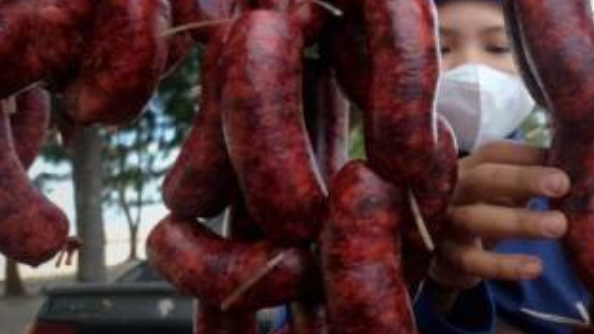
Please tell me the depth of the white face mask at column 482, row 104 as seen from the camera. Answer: 126.0 cm from the camera.
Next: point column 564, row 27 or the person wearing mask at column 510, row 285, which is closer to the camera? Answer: I'd say point column 564, row 27.
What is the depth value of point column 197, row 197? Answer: Point column 197, row 197 sits about 89.5 cm away.
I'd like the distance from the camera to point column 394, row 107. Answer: That's 80.1 cm.
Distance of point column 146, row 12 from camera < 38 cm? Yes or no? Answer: no
